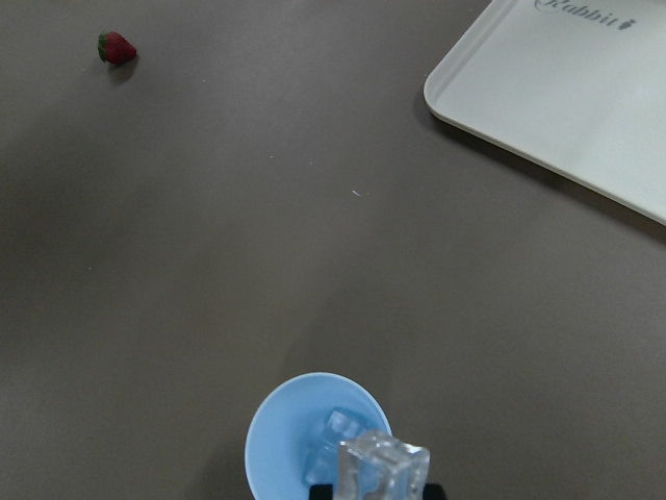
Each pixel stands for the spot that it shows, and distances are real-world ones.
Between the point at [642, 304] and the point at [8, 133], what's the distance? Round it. 60 cm.
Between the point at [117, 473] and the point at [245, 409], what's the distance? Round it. 10 cm.
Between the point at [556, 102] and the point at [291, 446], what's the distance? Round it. 34 cm.
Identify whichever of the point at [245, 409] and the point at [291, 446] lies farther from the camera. The point at [245, 409].
